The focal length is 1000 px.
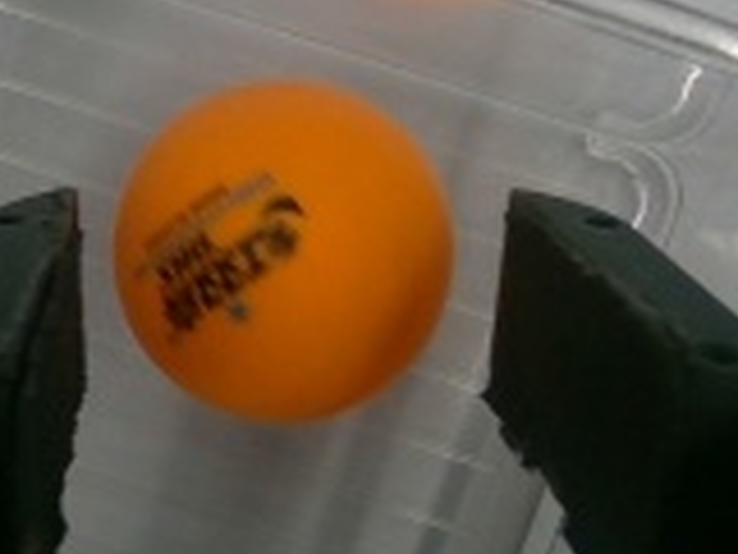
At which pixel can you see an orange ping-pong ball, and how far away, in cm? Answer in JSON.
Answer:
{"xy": [286, 249], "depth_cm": 9.0}

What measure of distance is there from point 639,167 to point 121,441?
8.8 cm

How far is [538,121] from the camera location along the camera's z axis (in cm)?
15.0

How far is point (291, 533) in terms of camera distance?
0.158m

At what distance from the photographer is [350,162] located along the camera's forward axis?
9.2 centimetres

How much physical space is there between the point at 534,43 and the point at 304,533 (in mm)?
82

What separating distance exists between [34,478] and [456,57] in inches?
3.75

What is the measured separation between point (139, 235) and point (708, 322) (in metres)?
0.050

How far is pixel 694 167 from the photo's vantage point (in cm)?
15.5

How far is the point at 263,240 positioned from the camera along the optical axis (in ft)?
0.295

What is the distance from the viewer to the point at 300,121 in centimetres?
9.2

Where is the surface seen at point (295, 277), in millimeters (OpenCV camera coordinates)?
(-7, 0, 91)

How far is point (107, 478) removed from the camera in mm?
155

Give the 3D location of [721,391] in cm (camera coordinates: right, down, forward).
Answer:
(2.4, 0.8, 7.4)

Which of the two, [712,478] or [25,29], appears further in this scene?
[25,29]

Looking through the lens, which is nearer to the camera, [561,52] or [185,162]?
[185,162]

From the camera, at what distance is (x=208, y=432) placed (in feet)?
0.506
